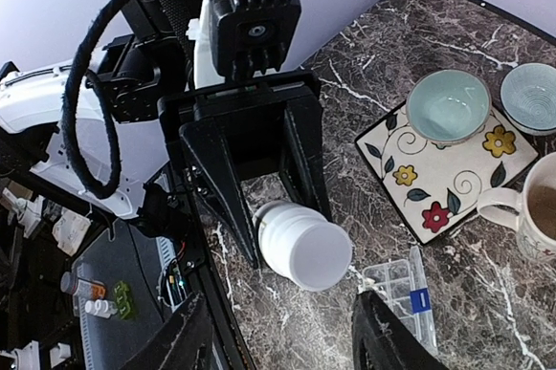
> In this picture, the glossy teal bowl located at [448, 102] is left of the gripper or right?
right
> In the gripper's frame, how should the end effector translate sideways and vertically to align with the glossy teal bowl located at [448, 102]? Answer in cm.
24.0 centimeters to the right, then 4.8 centimeters down
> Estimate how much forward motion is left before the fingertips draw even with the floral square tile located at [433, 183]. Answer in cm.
29.2 centimeters
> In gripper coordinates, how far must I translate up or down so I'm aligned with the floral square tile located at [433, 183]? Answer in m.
0.146 meters down
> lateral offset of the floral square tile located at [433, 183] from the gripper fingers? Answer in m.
0.210 meters to the right
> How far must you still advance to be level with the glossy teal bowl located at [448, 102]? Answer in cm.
35.1 centimeters
